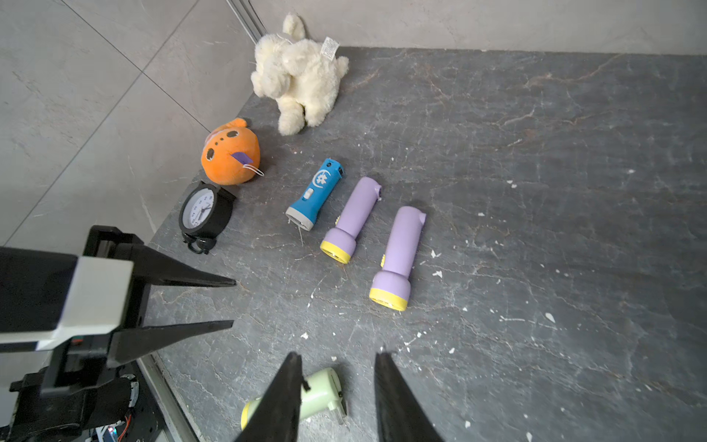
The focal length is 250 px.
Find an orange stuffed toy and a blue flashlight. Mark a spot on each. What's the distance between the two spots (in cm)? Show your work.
Orange stuffed toy: pixel (232, 149), depth: about 45.0 cm
Blue flashlight: pixel (303, 210), depth: about 38.0 cm
Difference in the image plane: about 17.5 cm
Depth difference = 45.0 - 38.0 = 7.0 cm
Distance = sqrt(difference in the image plane^2 + depth difference^2) = sqrt(17.5^2 + 7.0^2) = 18.8 cm
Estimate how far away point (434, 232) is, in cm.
33.0
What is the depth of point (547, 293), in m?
0.260
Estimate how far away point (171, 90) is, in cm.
59.2
